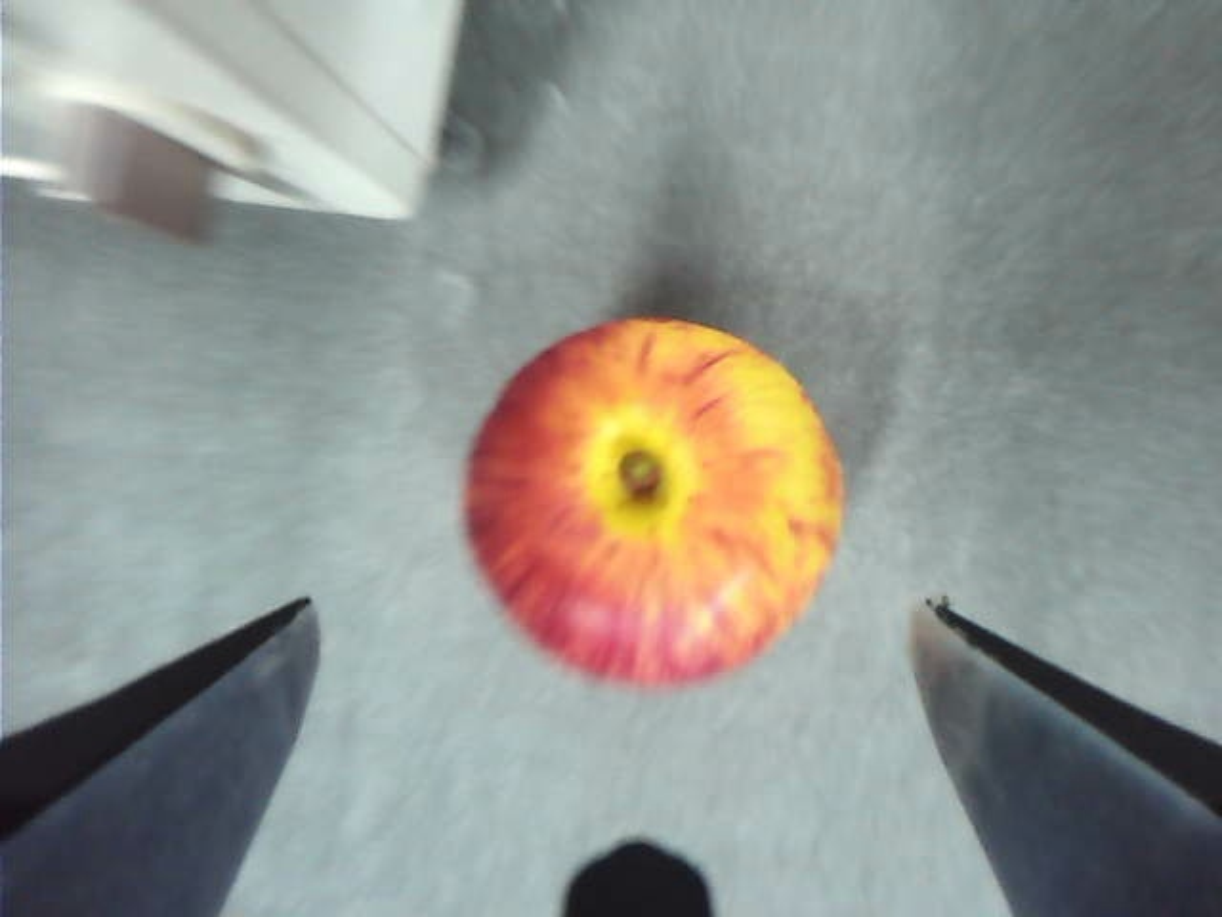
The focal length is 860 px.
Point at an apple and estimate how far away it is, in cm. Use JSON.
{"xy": [655, 491], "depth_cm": 15.6}
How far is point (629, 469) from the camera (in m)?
0.16
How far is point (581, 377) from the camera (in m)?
0.16
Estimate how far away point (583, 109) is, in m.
0.22
